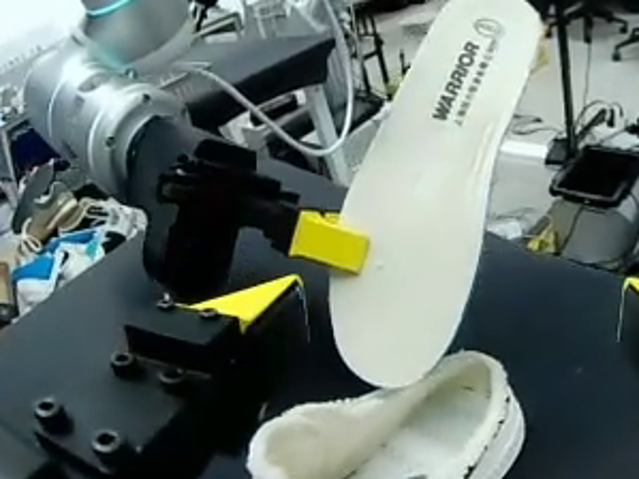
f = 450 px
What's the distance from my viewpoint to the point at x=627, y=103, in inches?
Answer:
71.2 inches
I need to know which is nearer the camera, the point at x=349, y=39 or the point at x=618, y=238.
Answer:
the point at x=618, y=238
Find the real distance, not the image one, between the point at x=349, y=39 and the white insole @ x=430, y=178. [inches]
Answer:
71.4 inches
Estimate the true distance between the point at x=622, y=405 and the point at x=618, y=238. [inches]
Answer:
35.9 inches
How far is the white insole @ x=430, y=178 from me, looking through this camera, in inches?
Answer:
9.3 inches
